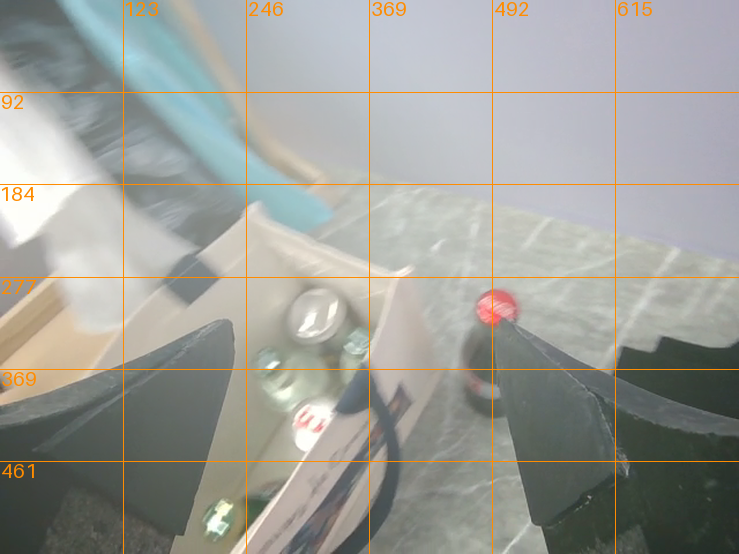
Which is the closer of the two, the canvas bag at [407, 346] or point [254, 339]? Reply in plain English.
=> The canvas bag at [407, 346] is nearer.
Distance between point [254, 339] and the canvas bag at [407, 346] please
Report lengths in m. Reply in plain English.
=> It's about 0.159 meters.
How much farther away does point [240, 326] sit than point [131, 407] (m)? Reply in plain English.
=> by 0.319 meters
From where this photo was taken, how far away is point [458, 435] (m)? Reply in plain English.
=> 0.492 meters from the camera.
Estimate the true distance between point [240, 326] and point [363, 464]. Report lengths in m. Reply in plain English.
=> About 0.166 meters, straight-line.
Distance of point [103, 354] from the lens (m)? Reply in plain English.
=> Roughly 0.325 meters from the viewpoint.
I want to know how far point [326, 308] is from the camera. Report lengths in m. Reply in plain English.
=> I'd say 0.425 meters.
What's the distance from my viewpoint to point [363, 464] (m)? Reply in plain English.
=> It's roughly 0.332 meters from the lens.
